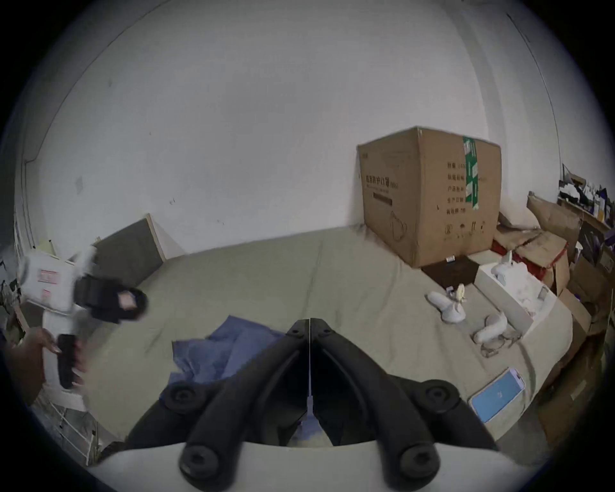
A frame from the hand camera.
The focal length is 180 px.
How much extra depth does point column 414, row 103 have over point column 304, row 302? Reply in plain English.
Point column 414, row 103 sits deeper in the scene than point column 304, row 302, by 0.292 metres.
What is the depth value of point column 167, row 202? Reply in plain English.
Point column 167, row 202 lies at roughly 1.002 metres from the camera.
how far between point column 243, row 324 and point column 284, row 138
Reply in plain English.
Taking depth into account, point column 243, row 324 and point column 284, row 138 are 0.968 metres apart.
What depth does the camera see point column 406, row 327 at? Reply in plain English.
Seen from the camera, point column 406, row 327 lies at a depth of 0.386 metres.
Tell me how far it is between point column 414, row 103 and point column 260, row 222. Reply in plain English.
Taking depth into account, point column 414, row 103 and point column 260, row 222 are 1.334 metres apart.
